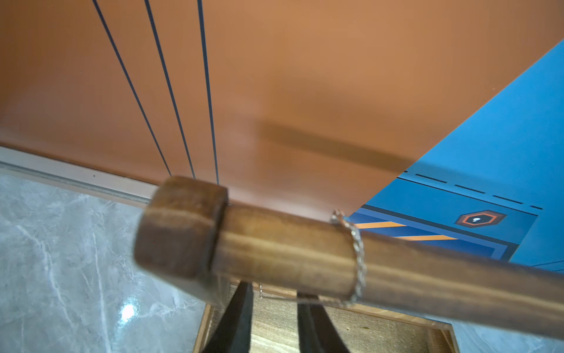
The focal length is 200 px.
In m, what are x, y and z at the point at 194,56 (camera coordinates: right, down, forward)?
(-0.061, -0.081, 0.147)

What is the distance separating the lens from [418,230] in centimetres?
29.5

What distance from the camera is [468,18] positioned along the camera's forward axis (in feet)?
0.34

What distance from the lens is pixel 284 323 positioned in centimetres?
24.2

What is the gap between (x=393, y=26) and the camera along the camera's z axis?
0.11m

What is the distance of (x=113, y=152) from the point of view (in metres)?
0.28

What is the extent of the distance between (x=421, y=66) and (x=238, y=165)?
0.631 feet

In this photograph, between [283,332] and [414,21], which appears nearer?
[414,21]

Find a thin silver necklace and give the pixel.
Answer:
(358,253)

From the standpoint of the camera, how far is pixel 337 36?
4.77 inches

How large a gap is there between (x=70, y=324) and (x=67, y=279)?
0.04 m

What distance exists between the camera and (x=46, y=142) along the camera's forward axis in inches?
11.19

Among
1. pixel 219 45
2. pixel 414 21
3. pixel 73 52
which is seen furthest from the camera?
pixel 73 52

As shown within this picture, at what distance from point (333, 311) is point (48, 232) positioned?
0.37 meters

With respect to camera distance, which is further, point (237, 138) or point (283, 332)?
point (283, 332)

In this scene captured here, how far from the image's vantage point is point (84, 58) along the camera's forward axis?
0.538 feet

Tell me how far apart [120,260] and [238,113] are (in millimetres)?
229

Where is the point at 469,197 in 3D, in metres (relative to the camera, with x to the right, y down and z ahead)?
(0.214, 0.025, 0.218)
